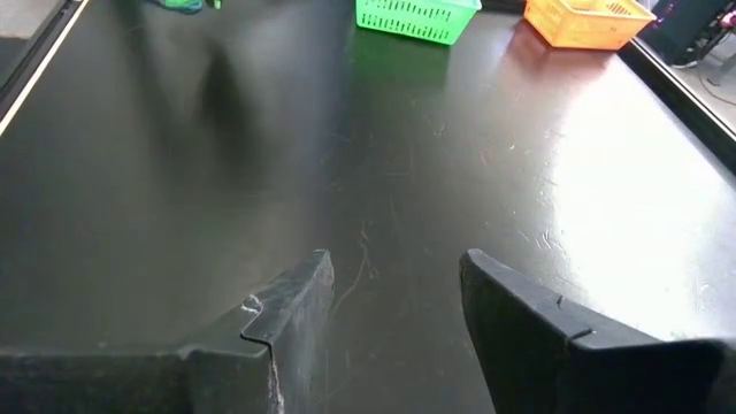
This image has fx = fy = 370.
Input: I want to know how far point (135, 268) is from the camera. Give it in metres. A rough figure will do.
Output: 0.23 metres
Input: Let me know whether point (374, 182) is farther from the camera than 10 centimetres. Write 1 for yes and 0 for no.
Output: 1
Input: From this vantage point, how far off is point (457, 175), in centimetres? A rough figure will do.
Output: 33 centimetres
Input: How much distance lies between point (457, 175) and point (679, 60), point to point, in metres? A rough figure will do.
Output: 3.20 metres
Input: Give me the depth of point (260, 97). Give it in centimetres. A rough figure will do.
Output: 35 centimetres
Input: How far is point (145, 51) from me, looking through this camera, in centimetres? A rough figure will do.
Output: 36 centimetres
